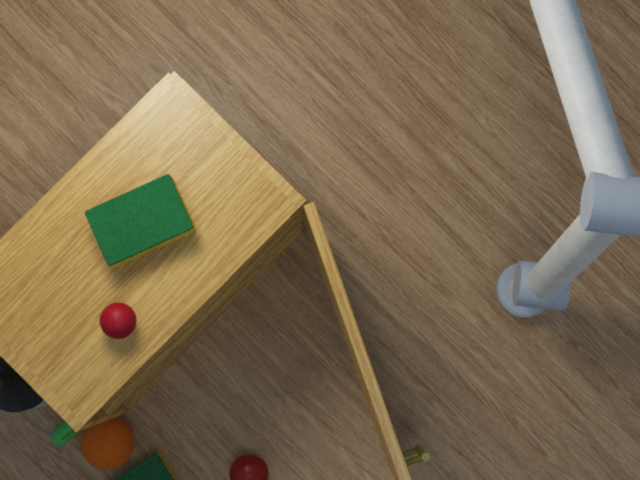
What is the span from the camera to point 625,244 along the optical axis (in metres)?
1.702

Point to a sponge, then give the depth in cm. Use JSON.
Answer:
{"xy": [140, 221], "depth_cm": 134.4}

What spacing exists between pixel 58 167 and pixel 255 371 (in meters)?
0.421

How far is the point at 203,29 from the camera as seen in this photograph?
173.0cm

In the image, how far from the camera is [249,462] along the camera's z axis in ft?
5.336

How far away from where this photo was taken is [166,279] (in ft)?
4.514

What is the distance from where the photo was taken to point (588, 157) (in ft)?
3.852

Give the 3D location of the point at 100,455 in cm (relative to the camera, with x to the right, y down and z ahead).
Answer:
(-30.6, 30.1, 160.9)

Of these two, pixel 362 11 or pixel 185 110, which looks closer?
pixel 185 110

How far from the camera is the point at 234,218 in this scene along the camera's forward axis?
138.2 centimetres

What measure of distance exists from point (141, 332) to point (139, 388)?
0.323 m

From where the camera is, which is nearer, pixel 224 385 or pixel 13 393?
pixel 13 393

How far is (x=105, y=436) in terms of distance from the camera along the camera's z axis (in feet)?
5.285

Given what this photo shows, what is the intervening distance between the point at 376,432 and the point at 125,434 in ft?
1.183

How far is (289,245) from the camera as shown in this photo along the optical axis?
5.570ft

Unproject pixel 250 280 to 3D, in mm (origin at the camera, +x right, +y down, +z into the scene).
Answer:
(-102, 59, 1685)

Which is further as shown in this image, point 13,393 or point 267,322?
point 267,322

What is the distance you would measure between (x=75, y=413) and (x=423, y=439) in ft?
1.798
